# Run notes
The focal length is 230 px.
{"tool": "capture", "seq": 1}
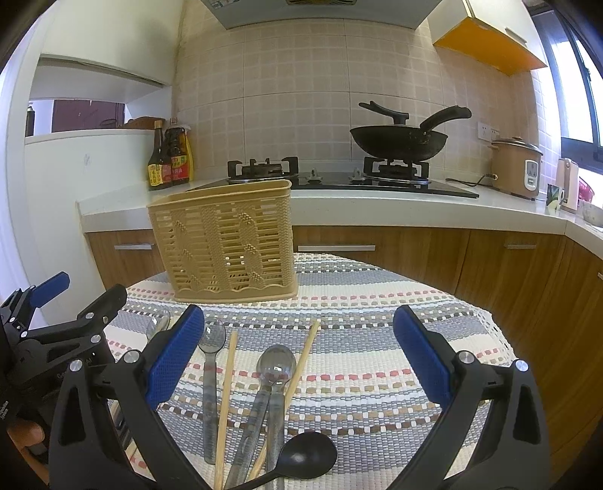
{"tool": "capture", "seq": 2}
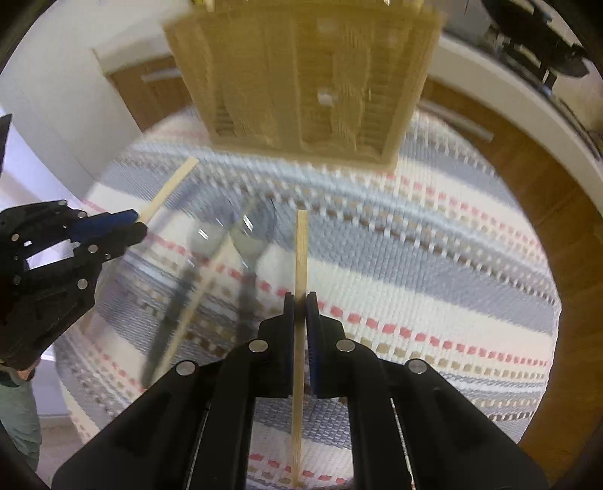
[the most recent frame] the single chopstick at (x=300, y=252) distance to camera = 138 millimeters
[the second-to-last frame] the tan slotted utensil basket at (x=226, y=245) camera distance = 268 millimeters
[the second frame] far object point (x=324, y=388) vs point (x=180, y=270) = Point (x=180, y=270)
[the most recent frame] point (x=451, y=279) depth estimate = 152 millimeters
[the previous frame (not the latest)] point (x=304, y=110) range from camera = 838 millimeters
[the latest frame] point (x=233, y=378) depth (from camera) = 60 millimeters
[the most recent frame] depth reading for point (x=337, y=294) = 155 millimeters
